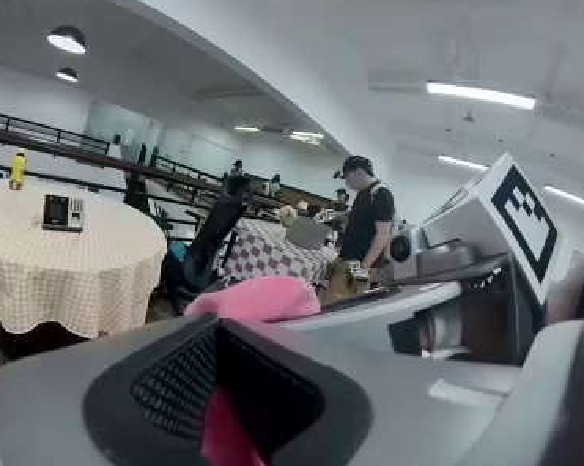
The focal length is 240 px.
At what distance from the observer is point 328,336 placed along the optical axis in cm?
9.7

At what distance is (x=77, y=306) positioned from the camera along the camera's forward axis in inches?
18.56

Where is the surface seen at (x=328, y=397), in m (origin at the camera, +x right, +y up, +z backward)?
(0.012, -0.043, -0.060)

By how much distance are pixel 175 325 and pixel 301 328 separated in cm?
5.3

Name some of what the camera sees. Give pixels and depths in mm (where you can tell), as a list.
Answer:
- person (364, 218)
- yellow bottle (16, 167): 528 mm
- checkered cover (44, 260)

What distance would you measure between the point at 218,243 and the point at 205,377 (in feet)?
4.438

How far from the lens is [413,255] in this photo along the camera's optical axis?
0.535ft

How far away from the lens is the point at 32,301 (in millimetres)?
379

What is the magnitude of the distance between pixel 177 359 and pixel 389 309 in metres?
0.083

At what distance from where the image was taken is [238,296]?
118 mm

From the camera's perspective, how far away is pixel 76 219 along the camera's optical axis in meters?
0.595

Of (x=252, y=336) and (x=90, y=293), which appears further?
(x=90, y=293)

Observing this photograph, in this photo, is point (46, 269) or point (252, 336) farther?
point (46, 269)

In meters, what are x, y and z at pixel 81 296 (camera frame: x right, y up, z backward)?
(-0.547, -0.196, -0.471)

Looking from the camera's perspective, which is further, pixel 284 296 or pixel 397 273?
pixel 397 273

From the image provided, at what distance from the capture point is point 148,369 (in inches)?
2.25

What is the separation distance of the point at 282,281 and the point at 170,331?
0.063 meters

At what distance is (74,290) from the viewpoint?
456mm
